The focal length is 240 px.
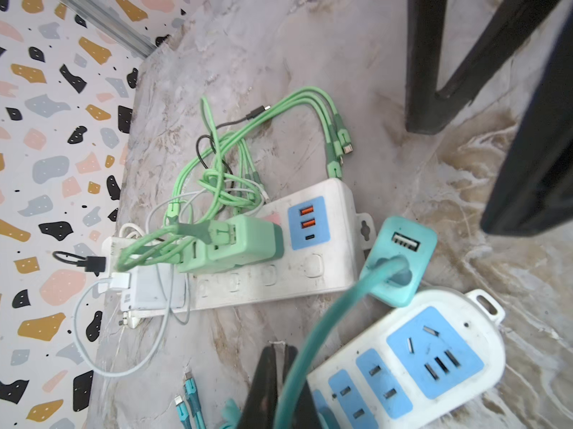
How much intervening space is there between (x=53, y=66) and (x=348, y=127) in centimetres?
54.9

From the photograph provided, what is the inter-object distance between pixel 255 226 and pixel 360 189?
93 millimetres

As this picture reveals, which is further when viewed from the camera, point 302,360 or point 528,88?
point 528,88

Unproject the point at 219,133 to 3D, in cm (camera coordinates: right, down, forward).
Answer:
(-8.9, -10.1, 32.4)

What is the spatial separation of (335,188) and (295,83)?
146 millimetres

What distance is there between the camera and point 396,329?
14.1cm

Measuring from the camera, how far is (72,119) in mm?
447

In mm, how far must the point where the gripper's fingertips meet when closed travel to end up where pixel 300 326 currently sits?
117

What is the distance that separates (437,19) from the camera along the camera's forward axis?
0.078 metres

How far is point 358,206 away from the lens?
198 millimetres

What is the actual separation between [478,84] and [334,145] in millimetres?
124

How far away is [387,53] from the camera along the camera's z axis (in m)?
0.212

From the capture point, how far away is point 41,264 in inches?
15.29

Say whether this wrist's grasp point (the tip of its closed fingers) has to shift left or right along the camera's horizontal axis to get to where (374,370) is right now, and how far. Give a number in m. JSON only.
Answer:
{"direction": "right", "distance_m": 0.054}

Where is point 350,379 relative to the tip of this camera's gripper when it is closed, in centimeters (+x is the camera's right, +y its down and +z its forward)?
(4.1, 4.4, 5.6)

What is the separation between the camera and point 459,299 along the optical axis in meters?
0.129

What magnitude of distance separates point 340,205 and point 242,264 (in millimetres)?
88

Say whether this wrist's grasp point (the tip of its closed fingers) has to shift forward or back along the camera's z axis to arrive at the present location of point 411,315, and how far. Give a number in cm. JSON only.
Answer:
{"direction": "forward", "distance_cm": 4.5}

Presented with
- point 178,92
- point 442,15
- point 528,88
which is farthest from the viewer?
point 178,92

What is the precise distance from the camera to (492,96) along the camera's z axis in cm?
16.3

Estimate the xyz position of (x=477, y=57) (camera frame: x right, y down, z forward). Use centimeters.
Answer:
(6.8, -5.3, 8.8)

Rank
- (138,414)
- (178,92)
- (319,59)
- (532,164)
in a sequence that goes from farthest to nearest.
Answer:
(178,92), (138,414), (319,59), (532,164)

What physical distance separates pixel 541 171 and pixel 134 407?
0.444 m

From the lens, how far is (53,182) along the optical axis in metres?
0.413

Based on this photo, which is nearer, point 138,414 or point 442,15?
point 442,15

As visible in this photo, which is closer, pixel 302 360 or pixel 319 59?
pixel 302 360

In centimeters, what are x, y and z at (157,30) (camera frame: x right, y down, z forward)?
(-28.1, -37.5, 53.4)
